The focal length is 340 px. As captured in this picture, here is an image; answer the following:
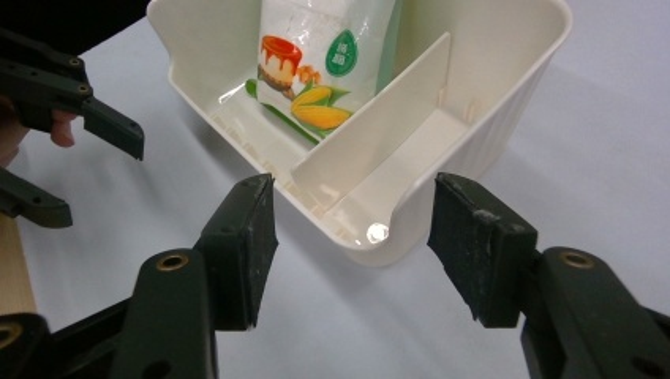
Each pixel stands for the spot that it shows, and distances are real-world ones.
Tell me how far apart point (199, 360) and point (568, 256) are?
2.73 inches

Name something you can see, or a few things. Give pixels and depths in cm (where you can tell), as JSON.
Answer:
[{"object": "thin upright divider", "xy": [380, 119], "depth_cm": 20.1}, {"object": "cream plastic tray", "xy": [506, 119]}]

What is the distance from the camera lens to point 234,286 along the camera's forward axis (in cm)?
7.2

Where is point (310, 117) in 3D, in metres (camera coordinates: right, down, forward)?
(-0.016, -0.047, 0.227)

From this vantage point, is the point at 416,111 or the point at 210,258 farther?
the point at 416,111

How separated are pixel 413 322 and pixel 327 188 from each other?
8.9 centimetres

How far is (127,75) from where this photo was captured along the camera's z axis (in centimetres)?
37.1

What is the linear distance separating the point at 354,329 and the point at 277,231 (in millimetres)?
82

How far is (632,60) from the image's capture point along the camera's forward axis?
0.771 feet

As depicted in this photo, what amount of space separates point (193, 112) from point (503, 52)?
258mm

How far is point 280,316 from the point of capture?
20.0 cm

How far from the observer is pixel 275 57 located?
23.2cm

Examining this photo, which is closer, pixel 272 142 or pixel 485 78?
pixel 485 78

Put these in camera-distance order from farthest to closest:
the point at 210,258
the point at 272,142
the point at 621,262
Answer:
the point at 272,142 → the point at 621,262 → the point at 210,258

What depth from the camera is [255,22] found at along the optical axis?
0.292m

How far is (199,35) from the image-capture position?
26.8 cm

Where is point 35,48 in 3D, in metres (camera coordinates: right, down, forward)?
(-0.176, -0.083, 0.201)

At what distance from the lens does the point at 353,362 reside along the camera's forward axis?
178 mm
